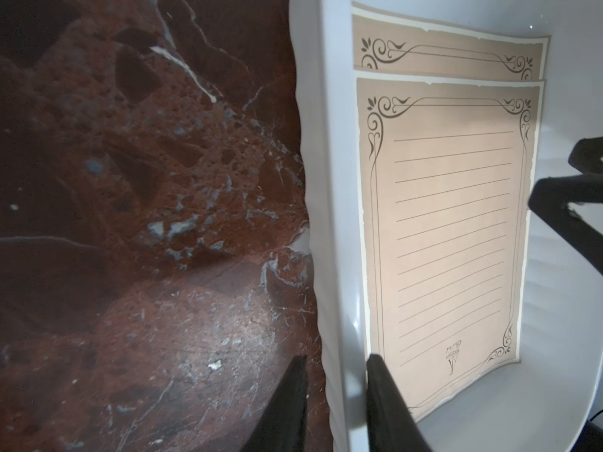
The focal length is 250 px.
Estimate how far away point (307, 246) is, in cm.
14.6
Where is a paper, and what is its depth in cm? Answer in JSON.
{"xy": [447, 135], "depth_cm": 17.4}
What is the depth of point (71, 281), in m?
0.100
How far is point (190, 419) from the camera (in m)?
0.132
